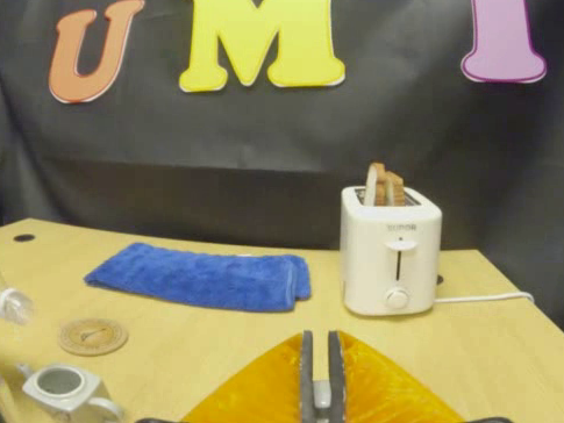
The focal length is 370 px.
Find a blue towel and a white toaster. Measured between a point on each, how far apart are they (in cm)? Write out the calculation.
Blue towel: pixel (251, 284), depth ≈ 53.1 cm
White toaster: pixel (391, 234), depth ≈ 43.4 cm
Offset in the image plane ≈ 21.8 cm
Depth offset = 53.1 − 43.4 = 9.7 cm
Total distance = √(offset in the image plane² + depth offset²) = √(21.8² + 9.7²) = 23.9 cm
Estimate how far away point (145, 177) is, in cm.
74.9
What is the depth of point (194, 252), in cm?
65.1
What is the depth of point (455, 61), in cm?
58.4
